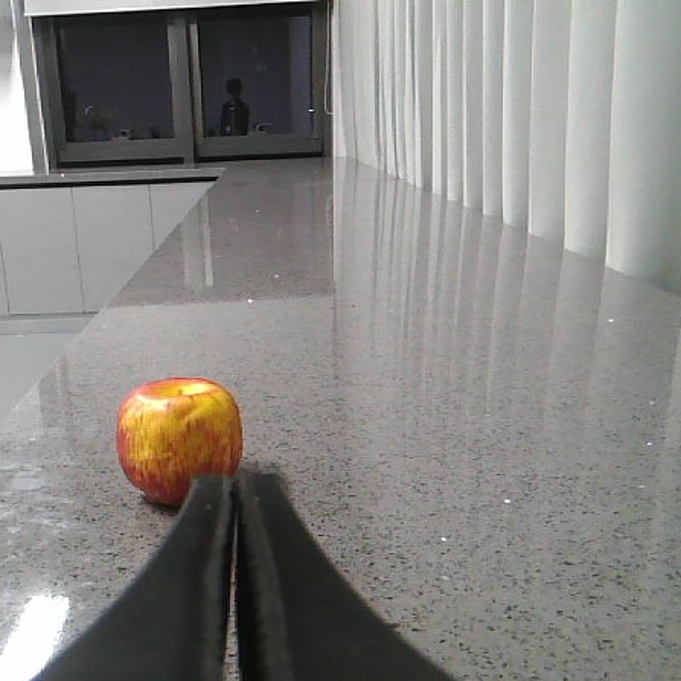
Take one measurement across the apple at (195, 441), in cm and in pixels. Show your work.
Real size ≈ 7.1 cm
Edges: (116, 441), (242, 441)
Size in the image = 242 - 116 = 126 px
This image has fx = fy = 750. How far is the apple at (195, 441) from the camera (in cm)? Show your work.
Depth = focal length × real size / size in the image = 750 × 7.1 / 126 = 42.3 cm
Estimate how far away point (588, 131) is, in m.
1.102
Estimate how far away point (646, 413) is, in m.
0.533
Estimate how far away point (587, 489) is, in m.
0.429
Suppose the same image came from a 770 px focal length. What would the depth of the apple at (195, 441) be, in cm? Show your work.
Depth = focal length × real size / size in the image = 770 × 7.1 / 126 = 43.4 cm
